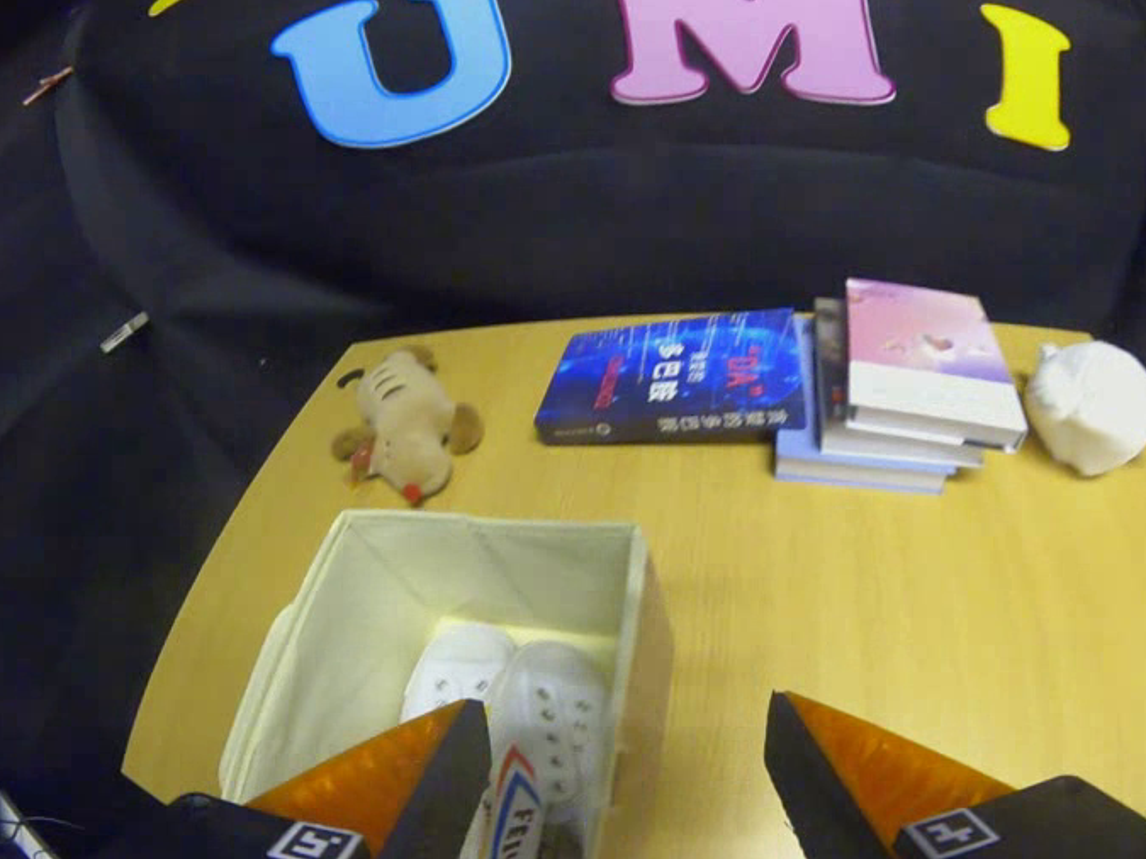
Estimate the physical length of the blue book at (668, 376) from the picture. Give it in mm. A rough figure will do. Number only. 263
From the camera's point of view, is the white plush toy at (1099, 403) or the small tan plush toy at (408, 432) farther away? small tan plush toy
